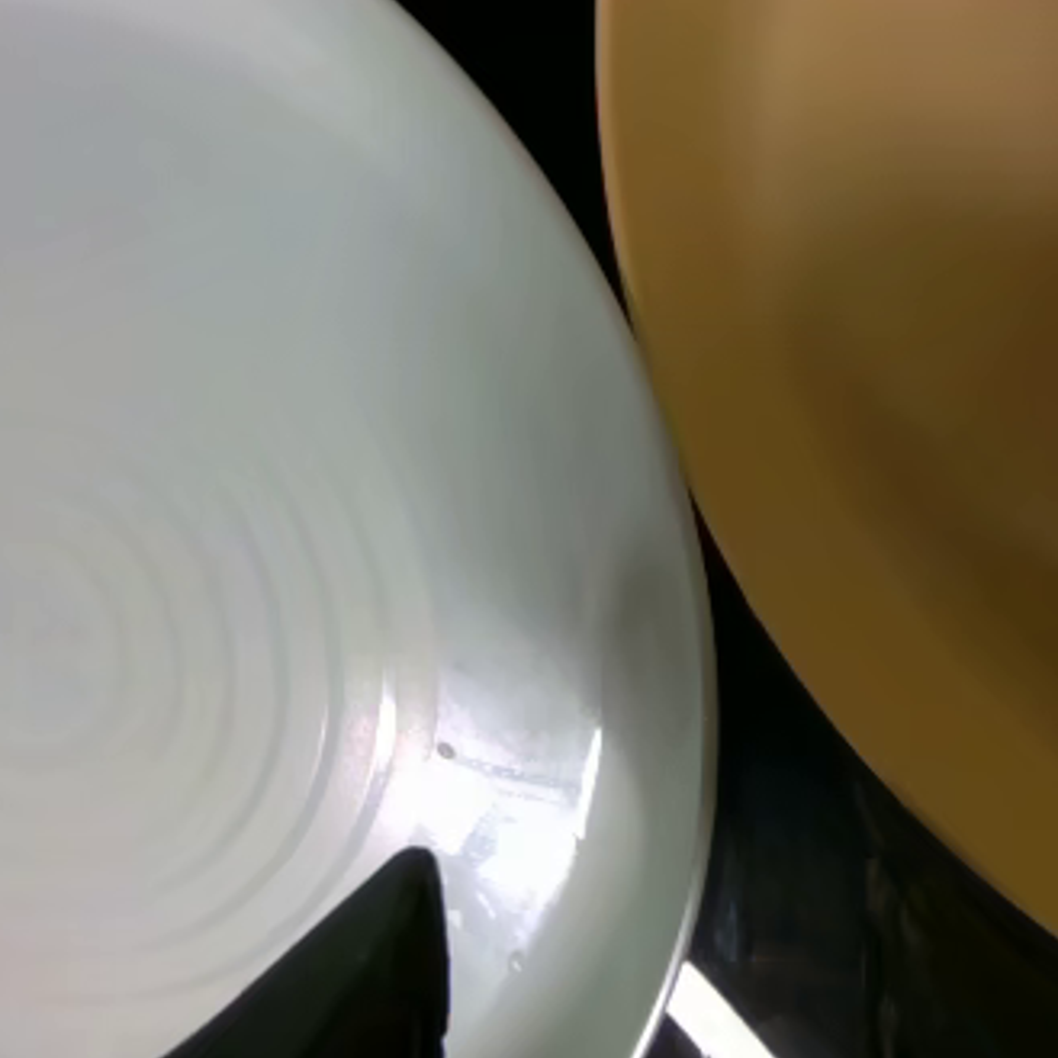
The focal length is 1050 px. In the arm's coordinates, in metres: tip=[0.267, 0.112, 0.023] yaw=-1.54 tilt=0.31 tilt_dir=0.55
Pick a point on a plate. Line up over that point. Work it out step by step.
Plate: at (162, 577)
Where the gripper would land: (666, 863)
Error right in the picture ≈ -0.060 m
Error up in the picture ≈ 0.027 m
Picture right, in the arm's axes = (cos(yaw), sin(yaw)) = (cos(-1.54), sin(-1.54)) = (0.031, -1.000)
Picture up, in the arm's axes = (-sin(yaw), cos(yaw)) = (1.000, 0.031)
Move = error right * picture right + error up * picture up = -0.060 * (0.031, -1.000) + 0.027 * (1.000, 0.031) = (0.025, 0.061) m
New position = tip + move = (0.267, 0.112) + (0.025, 0.061) = (0.292, 0.173) m
Length of the move = sqrt(0.025^2 + 0.061^2) = 0.066 m
Already lined up (within 0.02 m)? 0.066 >= 0.02, so no
